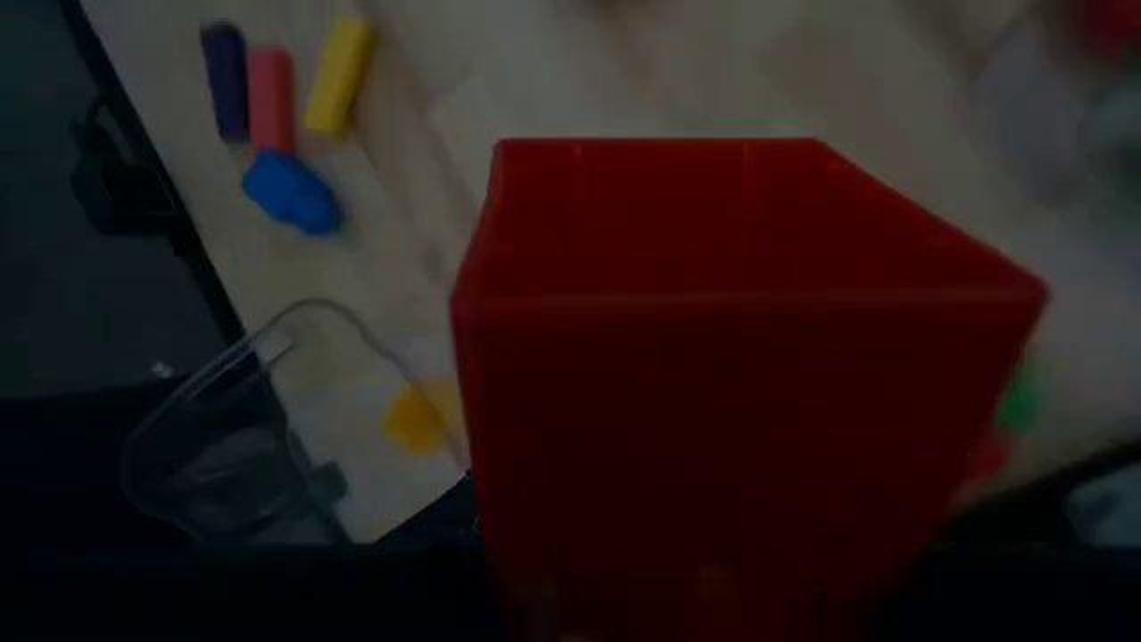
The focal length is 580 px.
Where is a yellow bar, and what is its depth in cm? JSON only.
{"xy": [346, 52], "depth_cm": 36.7}
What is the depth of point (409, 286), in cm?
38.1
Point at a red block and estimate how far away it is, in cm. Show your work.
Position in the image: (268, 61)
Endpoints: (248, 98), (293, 98)
Size in the image = 293 - 248 = 45 px
True size ≈ 2.9 cm
Distance = focal length * true size / size in the image = 580 * 2.9 / 45 = 37.4 cm
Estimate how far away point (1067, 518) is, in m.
0.267
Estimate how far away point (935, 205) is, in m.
0.296
